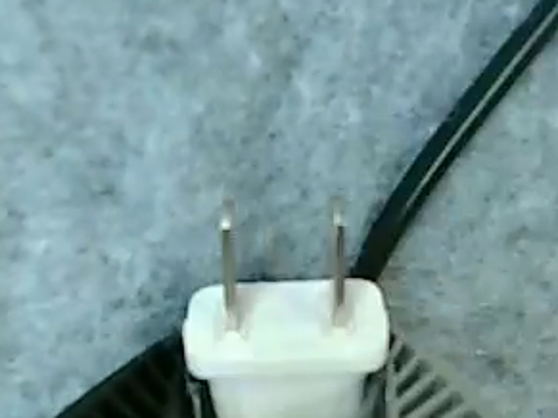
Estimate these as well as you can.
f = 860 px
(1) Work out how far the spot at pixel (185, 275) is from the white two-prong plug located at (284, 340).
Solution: 2.4 centimetres
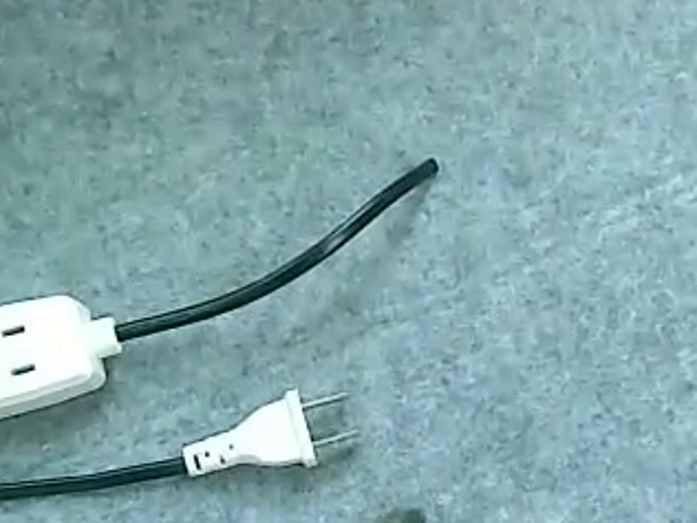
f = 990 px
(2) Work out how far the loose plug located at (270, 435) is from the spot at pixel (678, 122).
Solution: 18.7 centimetres
